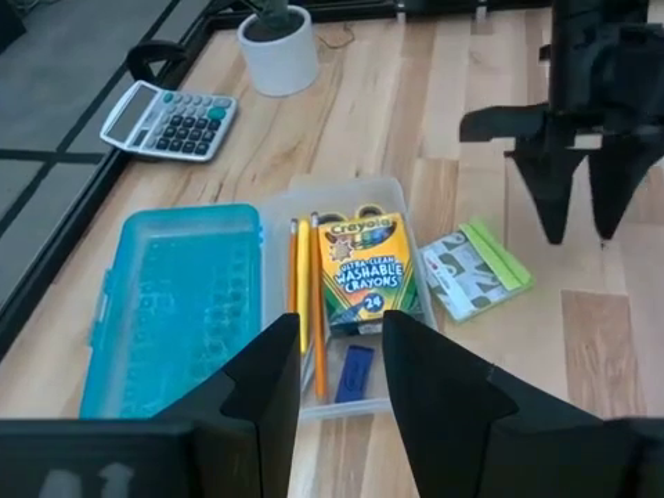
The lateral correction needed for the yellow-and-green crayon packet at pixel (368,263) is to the right.
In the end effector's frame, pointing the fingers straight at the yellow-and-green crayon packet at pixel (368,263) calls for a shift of 4.8 centimeters to the right and 7.9 centimeters down.
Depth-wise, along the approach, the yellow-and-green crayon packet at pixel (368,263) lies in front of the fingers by 25.0 centimeters.
